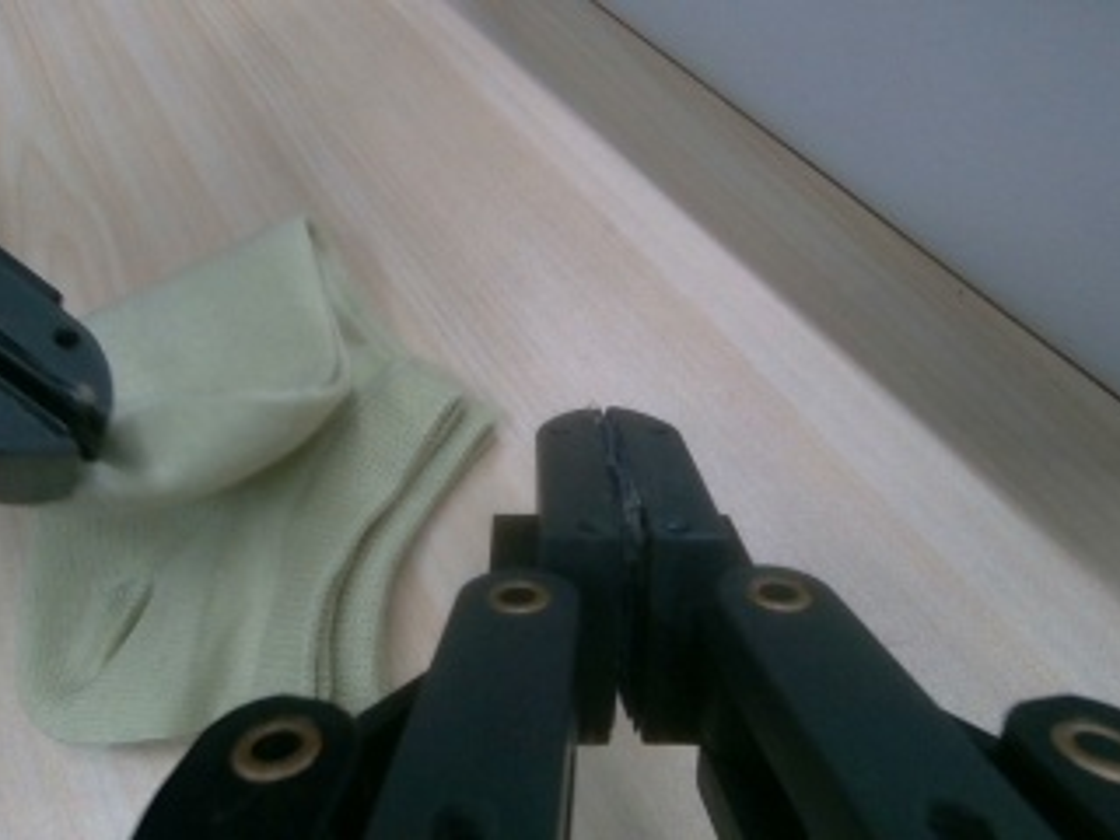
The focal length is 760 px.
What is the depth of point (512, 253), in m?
0.19
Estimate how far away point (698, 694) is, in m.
0.07
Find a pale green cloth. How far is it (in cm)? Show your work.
Location: (281, 502)
Edge pixels: (190, 734), (323, 248)
Apparent size = √((323 - 190)² + (734 - 248)²) = 504 px
Actual size ≈ 11.5 cm
Depth = focal length × actual size / apparent size = 760 × 11.5 / 504 = 17.3 cm
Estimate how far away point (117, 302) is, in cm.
19.6
